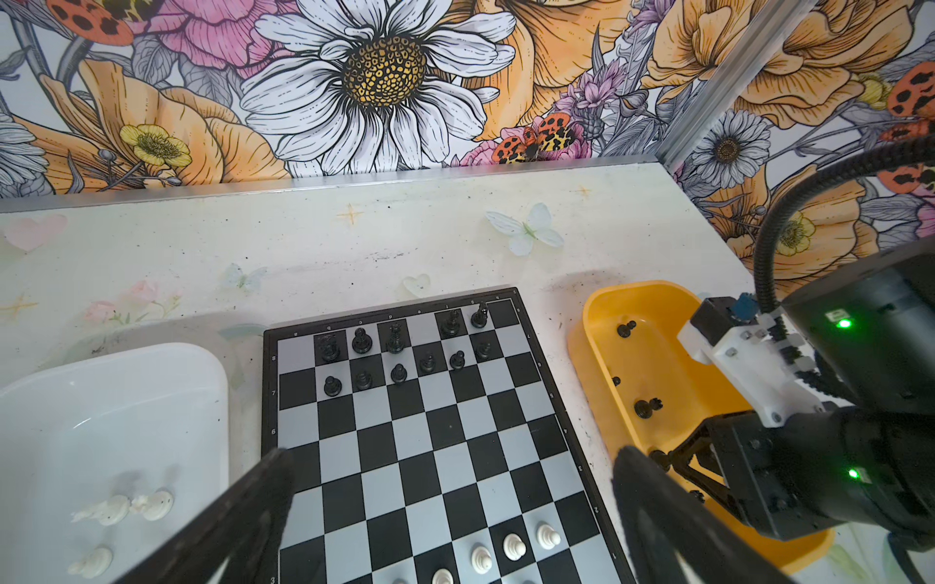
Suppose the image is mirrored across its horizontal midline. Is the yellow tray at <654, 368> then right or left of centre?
right

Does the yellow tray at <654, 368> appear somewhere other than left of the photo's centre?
yes

